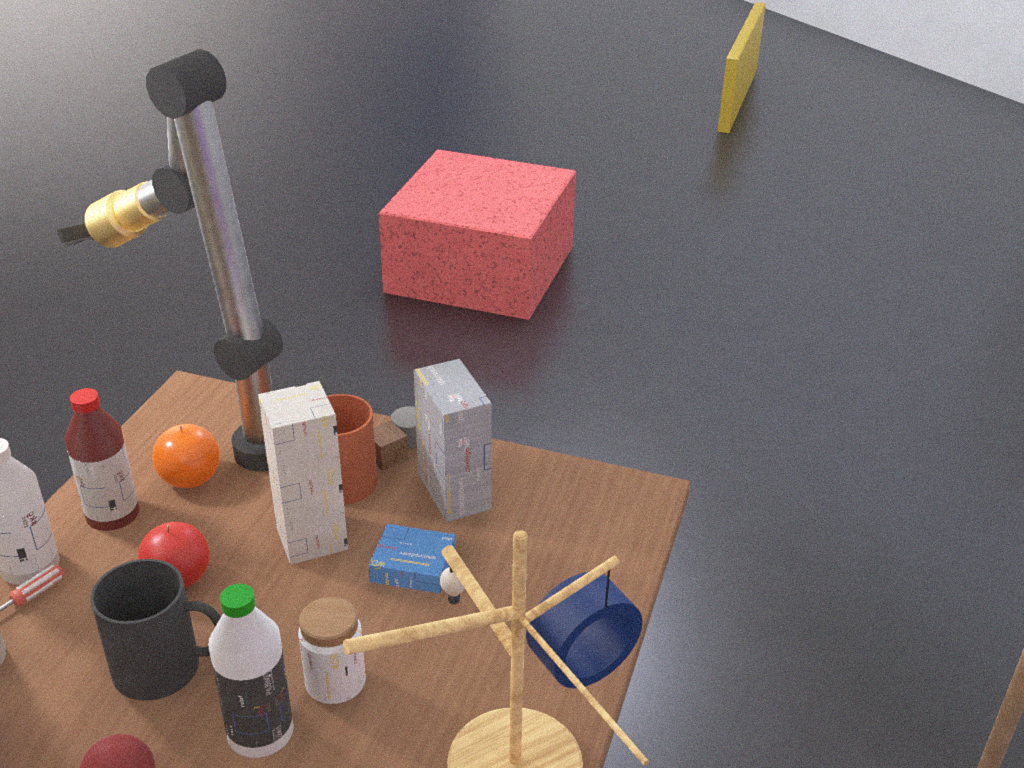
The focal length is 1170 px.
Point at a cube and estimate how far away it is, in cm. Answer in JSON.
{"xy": [390, 445], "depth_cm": 147.8}
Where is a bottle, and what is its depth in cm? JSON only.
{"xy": [250, 676], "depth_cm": 107.1}
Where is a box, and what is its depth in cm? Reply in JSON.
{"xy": [453, 439], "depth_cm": 134.6}
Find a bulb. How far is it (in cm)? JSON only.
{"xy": [451, 586], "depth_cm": 111.9}
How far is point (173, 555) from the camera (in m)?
1.276
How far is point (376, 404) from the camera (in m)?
2.701
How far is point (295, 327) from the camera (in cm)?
296.2
